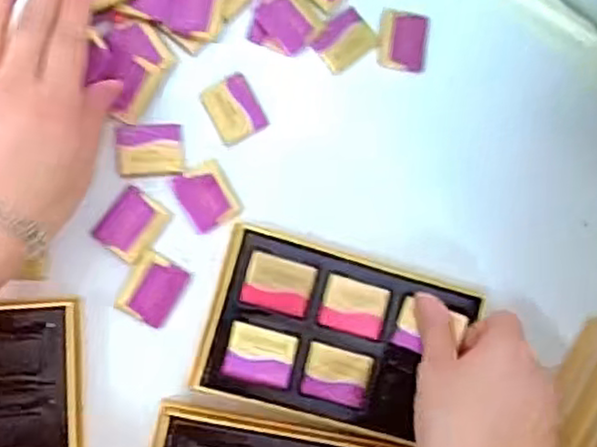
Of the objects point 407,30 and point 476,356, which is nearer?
point 476,356

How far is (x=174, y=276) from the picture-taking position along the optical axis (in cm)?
43.8

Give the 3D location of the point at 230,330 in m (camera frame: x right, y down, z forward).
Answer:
(-0.041, 0.064, 0.415)

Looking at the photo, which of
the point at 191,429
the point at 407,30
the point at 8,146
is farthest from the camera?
the point at 407,30

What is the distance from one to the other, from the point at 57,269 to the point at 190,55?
160mm

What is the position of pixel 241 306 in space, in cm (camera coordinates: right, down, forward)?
(-3.4, 4.9, 41.7)

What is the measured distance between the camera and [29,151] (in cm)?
35.9

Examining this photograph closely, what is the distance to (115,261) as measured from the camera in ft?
1.412

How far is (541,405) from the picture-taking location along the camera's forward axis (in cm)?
37.4

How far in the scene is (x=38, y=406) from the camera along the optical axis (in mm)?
393

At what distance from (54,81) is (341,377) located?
0.773 ft

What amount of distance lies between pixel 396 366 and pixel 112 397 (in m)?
0.175

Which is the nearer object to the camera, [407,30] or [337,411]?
[337,411]

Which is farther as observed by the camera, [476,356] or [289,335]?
[289,335]

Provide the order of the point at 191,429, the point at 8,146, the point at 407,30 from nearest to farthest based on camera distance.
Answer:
the point at 8,146, the point at 191,429, the point at 407,30

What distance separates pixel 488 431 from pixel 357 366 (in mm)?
97

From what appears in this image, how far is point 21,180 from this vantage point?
1.170 ft

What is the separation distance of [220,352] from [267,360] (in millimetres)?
28

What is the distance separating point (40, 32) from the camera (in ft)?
1.238

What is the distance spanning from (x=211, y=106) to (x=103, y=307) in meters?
0.144

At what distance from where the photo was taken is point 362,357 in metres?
0.429

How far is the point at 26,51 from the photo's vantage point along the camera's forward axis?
1.222ft

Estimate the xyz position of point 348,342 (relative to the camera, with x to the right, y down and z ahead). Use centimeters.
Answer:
(3.1, 7.3, 42.9)
